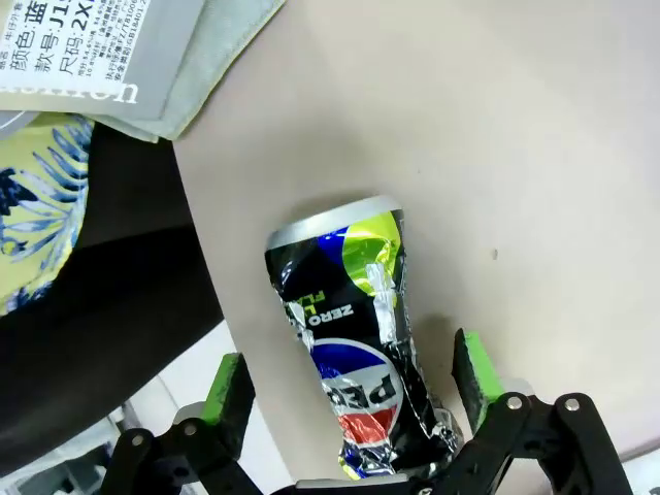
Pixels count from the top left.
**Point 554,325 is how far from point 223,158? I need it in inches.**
6.8 inches

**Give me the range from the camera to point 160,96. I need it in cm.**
12.9 centimeters

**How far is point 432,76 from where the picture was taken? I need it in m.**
0.141 meters

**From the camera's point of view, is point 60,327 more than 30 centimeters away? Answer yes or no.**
no

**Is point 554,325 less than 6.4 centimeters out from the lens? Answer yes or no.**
no

